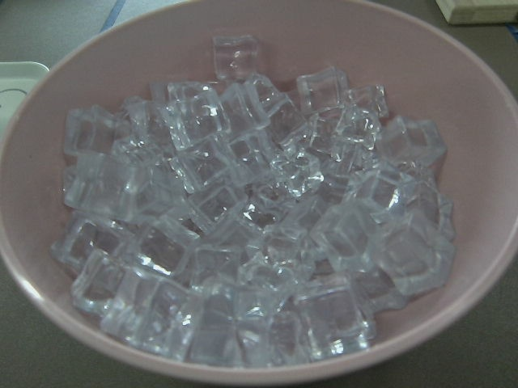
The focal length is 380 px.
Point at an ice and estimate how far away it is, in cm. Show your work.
Location: (235, 52)
Edge pixels: (213, 58), (255, 56)
Span in pixels = √((255 - 213)² + (58 - 56)²) = 42 px
Physical span ≈ 2.5 cm
Depth = focal length × physical span / span in pixels = 380 × 2.5 / 42 = 22.6 cm
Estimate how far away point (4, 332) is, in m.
0.200
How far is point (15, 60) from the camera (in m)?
0.363
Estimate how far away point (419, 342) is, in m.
0.093
